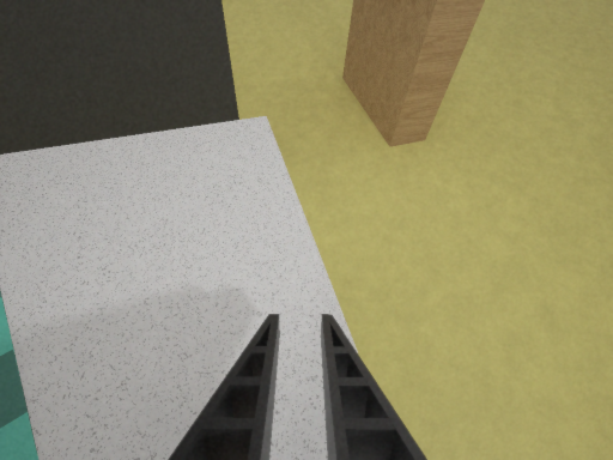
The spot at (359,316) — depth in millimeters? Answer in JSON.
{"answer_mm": 891}
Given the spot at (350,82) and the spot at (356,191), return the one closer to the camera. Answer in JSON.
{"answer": "spot at (356,191)"}
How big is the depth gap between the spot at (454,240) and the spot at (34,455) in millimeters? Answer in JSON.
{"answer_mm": 933}
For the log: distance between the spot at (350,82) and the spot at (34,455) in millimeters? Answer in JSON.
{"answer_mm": 1659}
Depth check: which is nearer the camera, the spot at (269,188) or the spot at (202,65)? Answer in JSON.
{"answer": "spot at (269,188)"}
